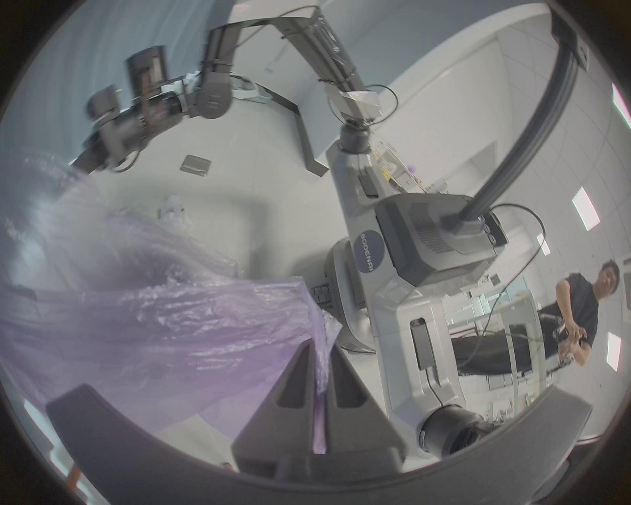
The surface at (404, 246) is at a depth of 241 mm.
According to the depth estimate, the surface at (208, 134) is 736 mm from the camera.
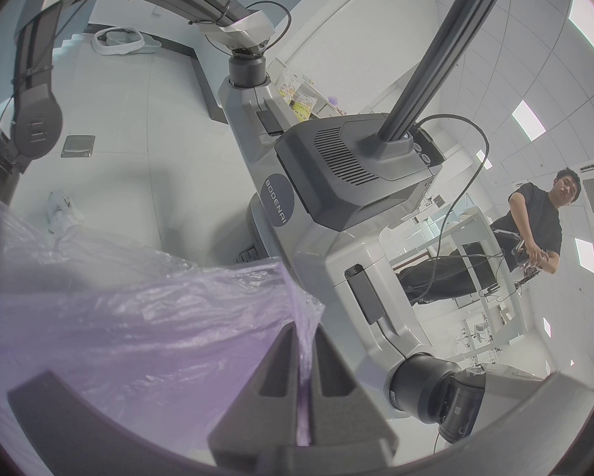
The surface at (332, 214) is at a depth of 215 mm.
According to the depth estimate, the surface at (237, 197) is 763 mm from the camera.
